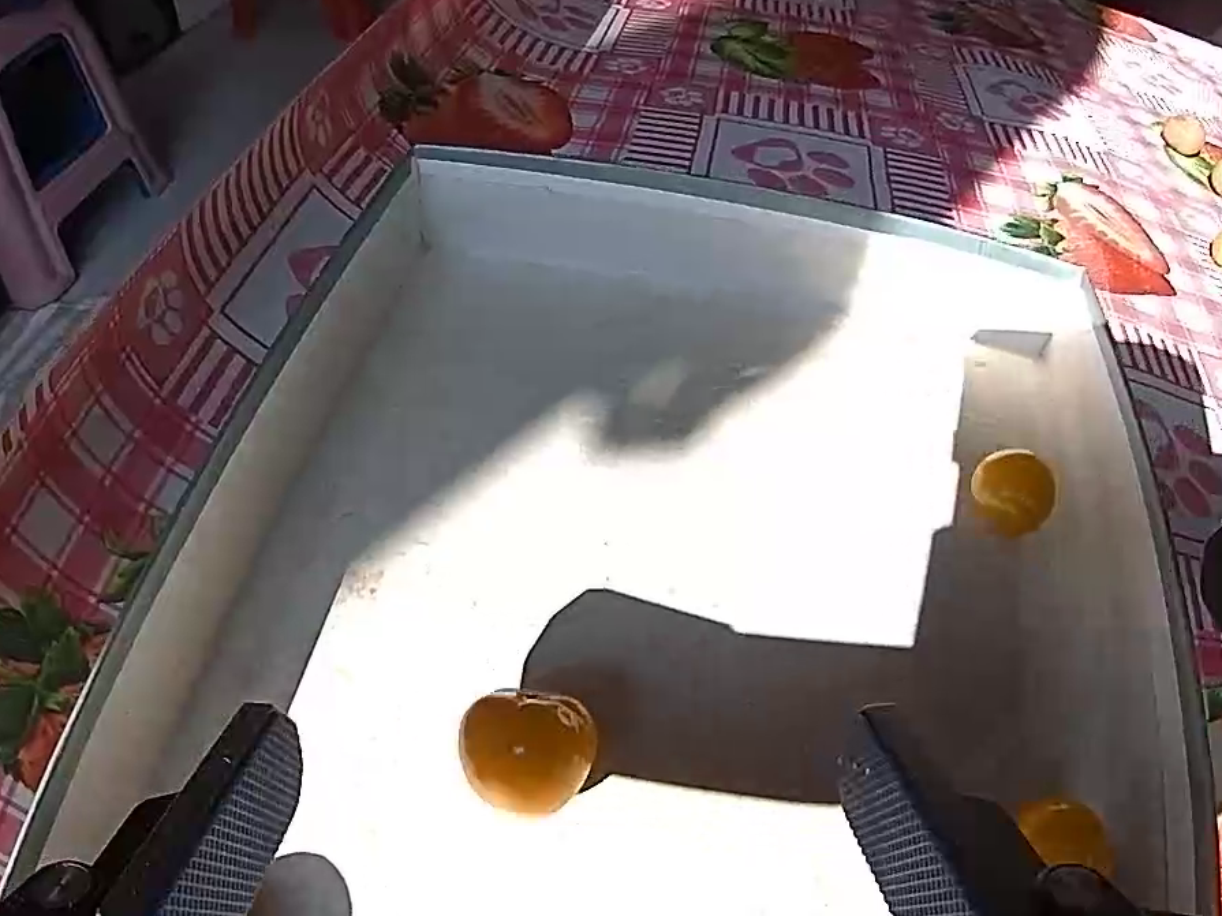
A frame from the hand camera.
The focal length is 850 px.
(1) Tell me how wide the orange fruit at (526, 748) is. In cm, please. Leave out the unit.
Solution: 2.4
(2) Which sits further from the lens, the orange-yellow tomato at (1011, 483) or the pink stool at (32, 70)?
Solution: pink stool
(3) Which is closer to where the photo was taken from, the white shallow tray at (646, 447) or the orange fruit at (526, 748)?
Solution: orange fruit
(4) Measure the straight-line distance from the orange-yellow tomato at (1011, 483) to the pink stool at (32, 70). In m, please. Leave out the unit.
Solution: 1.409
